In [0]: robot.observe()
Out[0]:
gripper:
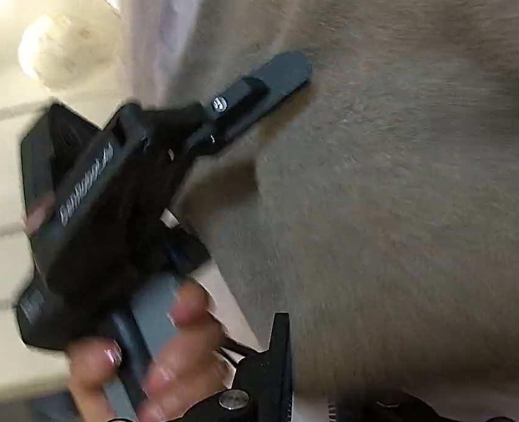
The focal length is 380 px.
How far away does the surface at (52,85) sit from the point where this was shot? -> Approx. 1.75 m
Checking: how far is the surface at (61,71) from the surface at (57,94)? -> Approx. 0.23 m
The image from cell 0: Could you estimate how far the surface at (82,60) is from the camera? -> Approx. 1.74 m
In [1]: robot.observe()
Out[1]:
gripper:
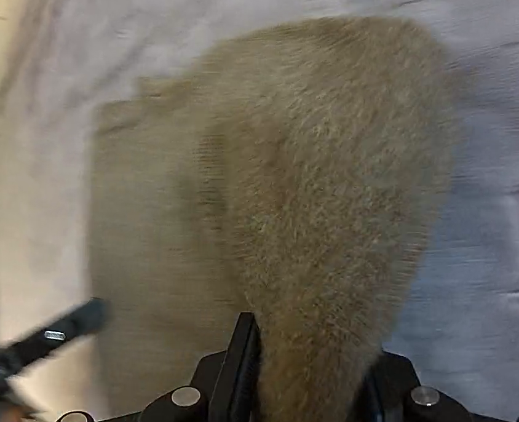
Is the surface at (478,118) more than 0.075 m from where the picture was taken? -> Yep
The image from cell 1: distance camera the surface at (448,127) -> Approx. 0.10 m
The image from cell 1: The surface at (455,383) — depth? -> Approx. 0.10 m
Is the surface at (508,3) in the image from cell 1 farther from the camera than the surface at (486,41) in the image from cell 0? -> Yep
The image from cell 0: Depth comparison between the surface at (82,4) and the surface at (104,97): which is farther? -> The surface at (104,97)
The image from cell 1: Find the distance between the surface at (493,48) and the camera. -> Approx. 0.10 m
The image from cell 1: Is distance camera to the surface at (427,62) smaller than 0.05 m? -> Nope
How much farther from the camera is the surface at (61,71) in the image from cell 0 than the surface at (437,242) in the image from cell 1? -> 1.60 m
